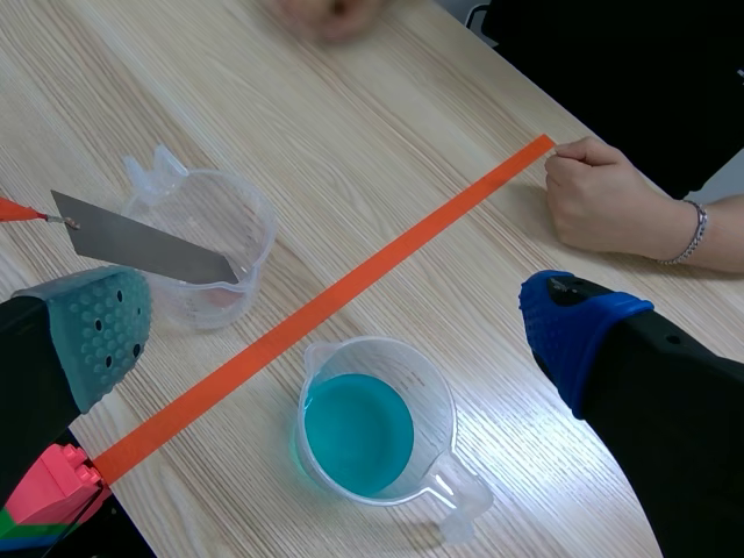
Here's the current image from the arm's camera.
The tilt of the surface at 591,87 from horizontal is 86 deg.
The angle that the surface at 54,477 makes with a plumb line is 50 deg.
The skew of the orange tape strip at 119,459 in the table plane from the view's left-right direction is 43 deg.
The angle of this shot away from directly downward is 28 deg.
